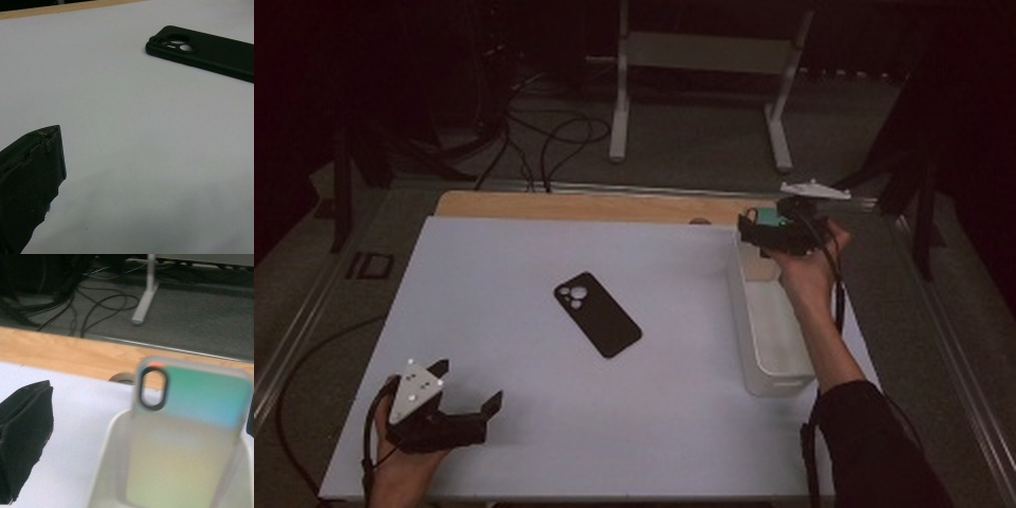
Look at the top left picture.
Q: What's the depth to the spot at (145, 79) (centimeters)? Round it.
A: Depth: 25 cm.
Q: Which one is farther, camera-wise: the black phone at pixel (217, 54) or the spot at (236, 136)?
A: The more distant is the black phone at pixel (217, 54).
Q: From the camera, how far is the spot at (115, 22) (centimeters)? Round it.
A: That's 35 cm.
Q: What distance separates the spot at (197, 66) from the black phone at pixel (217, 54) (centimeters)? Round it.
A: I'd say 3 cm.
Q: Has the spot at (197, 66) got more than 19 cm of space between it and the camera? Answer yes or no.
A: yes
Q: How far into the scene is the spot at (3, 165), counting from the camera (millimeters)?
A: Roughly 66 mm from the viewpoint.
